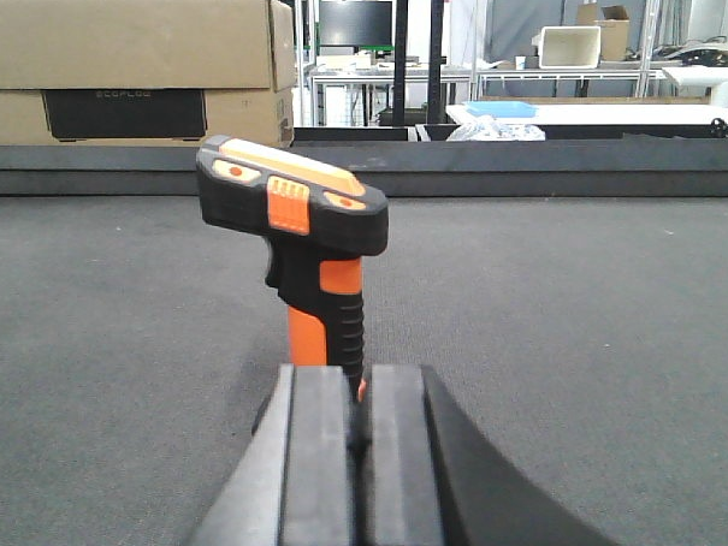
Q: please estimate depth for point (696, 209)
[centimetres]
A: 84 cm
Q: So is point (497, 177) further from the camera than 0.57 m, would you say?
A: Yes
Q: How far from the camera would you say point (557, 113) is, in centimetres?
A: 223 cm
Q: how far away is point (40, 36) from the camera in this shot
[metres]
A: 0.88 m
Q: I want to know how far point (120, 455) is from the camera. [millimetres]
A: 367 mm
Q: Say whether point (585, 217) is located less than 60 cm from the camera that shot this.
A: No
